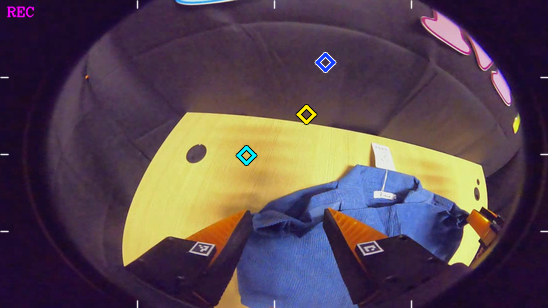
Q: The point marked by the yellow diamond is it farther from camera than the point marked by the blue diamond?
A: Yes
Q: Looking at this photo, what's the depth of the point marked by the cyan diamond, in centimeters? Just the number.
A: 36.6
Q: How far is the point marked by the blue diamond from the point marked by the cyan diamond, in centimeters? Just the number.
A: 27.5
